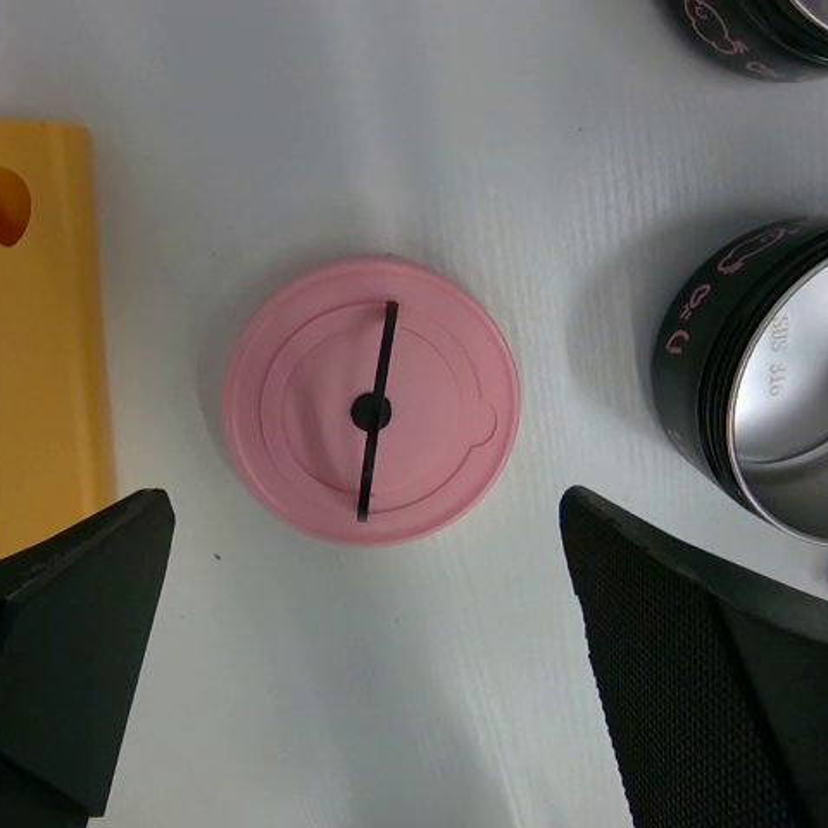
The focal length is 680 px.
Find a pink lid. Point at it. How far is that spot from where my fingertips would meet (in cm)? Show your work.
Where the fingertips would meet: pixel (359, 502), depth ≈ 14.9 cm
Pink lid: pixel (302, 370), depth ≈ 26.9 cm
Forward = object depth - fingertip depth = 26.9 - 14.9 = 12.0 cm
Right of the fingertips ≈ -2.2 cm
Down from the fingertips ≈ -3.7 cm
Distance = √(forward² + right² + down²) = √(12.0² + (-2.2)² + (-3.7)²) = 12.7 cm
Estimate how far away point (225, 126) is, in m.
0.255
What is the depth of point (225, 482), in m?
0.301
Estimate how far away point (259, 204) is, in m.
0.265
